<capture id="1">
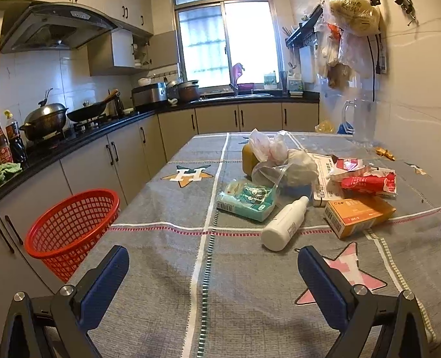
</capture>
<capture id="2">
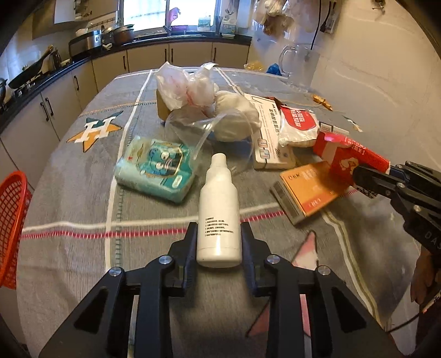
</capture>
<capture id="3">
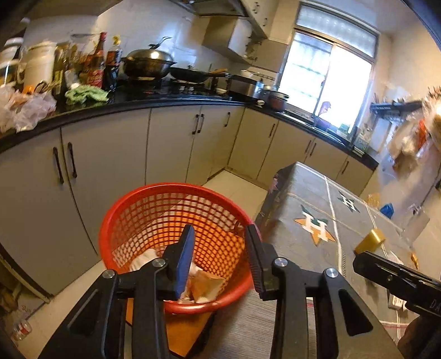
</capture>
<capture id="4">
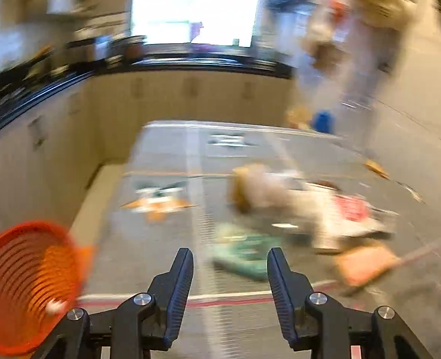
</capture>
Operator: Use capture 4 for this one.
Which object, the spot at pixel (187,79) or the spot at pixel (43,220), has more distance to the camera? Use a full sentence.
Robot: Of the spot at pixel (187,79) and the spot at pixel (43,220), the one with the larger depth is the spot at pixel (187,79).
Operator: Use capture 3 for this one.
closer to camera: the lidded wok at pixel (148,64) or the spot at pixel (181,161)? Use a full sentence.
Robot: When the lidded wok at pixel (148,64) and the spot at pixel (181,161) are compared by distance to the camera, the closer is the lidded wok at pixel (148,64).
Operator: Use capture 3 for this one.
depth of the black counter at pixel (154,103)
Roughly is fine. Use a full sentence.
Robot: Along the camera's viewing axis, the black counter at pixel (154,103) is 63 cm out.
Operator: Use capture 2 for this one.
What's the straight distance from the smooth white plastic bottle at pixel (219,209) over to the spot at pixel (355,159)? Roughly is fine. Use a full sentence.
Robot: The 3D distance between the smooth white plastic bottle at pixel (219,209) and the spot at pixel (355,159) comes to 12 cm.
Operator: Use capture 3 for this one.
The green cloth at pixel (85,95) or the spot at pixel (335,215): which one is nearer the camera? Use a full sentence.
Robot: The green cloth at pixel (85,95) and the spot at pixel (335,215) differ in depth, and the closer of them is the spot at pixel (335,215).
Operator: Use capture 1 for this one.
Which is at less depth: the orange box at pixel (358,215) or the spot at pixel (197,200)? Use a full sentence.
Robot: Between the orange box at pixel (358,215) and the spot at pixel (197,200), the lens is nearest to the orange box at pixel (358,215).
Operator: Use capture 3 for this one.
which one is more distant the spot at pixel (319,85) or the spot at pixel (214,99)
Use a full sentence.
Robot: Given the spot at pixel (319,85) and the spot at pixel (214,99), the farther one from the lens is the spot at pixel (319,85).
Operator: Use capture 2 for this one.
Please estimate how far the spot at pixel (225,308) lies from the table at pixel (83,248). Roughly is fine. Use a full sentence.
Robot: From the spot at pixel (225,308) to the table at pixel (83,248) it is 12 cm.
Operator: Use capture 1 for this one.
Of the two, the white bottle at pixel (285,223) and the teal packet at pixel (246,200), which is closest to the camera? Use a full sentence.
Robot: Looking at the white bottle at pixel (285,223) and the teal packet at pixel (246,200), what sits nearer the lens is the white bottle.
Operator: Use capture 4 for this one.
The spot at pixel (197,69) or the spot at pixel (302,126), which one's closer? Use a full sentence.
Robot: The spot at pixel (302,126) and the spot at pixel (197,69) differ in depth, and the closer of them is the spot at pixel (302,126).
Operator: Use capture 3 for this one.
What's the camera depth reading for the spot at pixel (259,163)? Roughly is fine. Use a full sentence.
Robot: Along the camera's viewing axis, the spot at pixel (259,163) is 171 cm out.
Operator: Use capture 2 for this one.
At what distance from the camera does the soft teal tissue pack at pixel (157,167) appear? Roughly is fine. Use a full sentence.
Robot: Seen from the camera, the soft teal tissue pack at pixel (157,167) lies at a depth of 14 cm.
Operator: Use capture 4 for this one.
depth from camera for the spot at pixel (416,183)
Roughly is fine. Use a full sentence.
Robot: The spot at pixel (416,183) is at a depth of 56 cm.
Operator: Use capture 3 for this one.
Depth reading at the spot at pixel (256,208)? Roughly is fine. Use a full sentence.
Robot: The distance between the lens and the spot at pixel (256,208) is 150 cm.
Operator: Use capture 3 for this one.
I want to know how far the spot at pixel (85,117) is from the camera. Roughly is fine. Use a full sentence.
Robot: In camera coordinates, the spot at pixel (85,117) has a depth of 39 cm.
